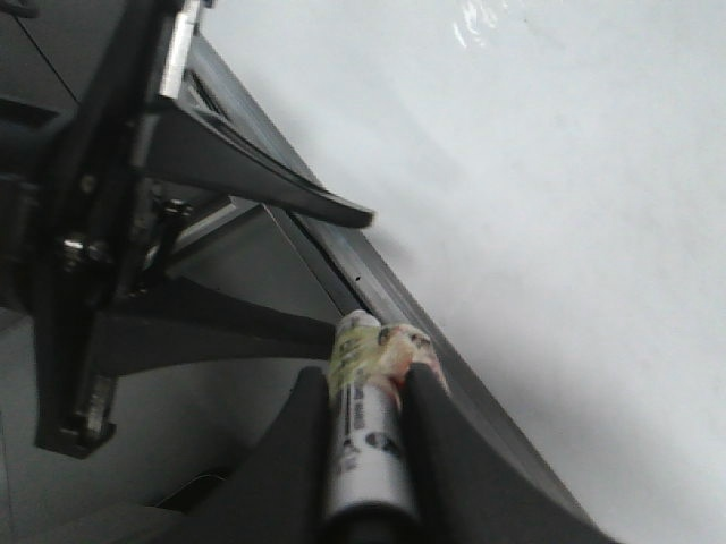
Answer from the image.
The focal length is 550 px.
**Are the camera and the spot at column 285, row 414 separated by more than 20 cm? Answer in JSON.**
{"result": false}

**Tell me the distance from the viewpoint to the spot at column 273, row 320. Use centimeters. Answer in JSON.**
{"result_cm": 18.9}

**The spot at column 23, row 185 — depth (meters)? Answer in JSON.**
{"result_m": 0.149}

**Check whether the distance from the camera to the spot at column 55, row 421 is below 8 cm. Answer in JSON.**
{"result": false}

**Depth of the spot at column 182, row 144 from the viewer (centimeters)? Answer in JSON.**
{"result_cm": 16.3}

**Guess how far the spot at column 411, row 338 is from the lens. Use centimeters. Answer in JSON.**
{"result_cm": 12.6}

